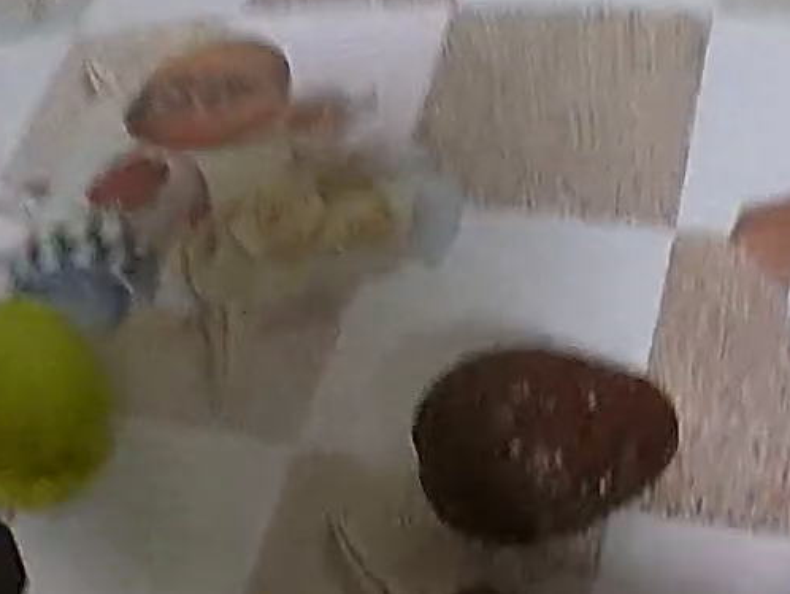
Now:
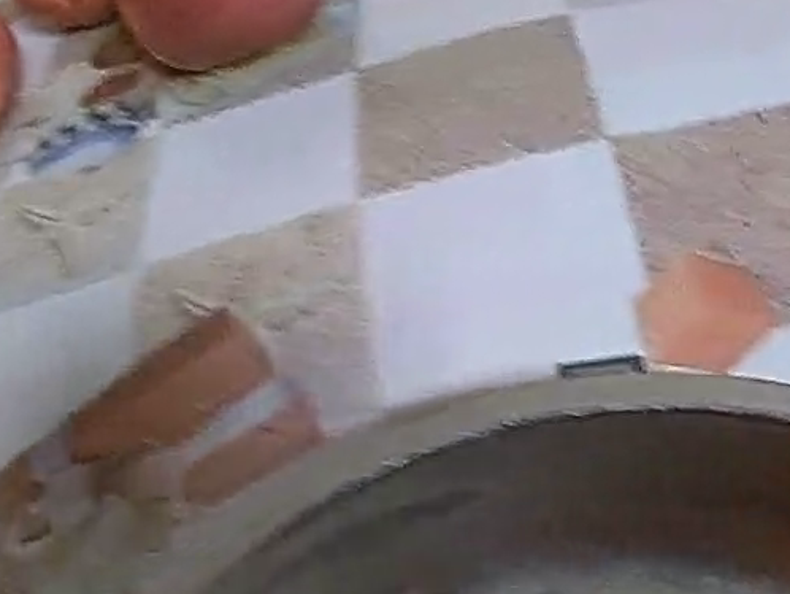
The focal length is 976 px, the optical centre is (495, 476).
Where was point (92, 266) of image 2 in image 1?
out of view
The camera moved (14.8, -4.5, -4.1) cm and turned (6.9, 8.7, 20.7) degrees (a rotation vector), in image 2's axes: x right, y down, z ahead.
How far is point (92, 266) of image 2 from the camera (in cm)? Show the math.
Match in image 1: out of view, so can't triangulate
Estimated depth ≈ 26.7 cm
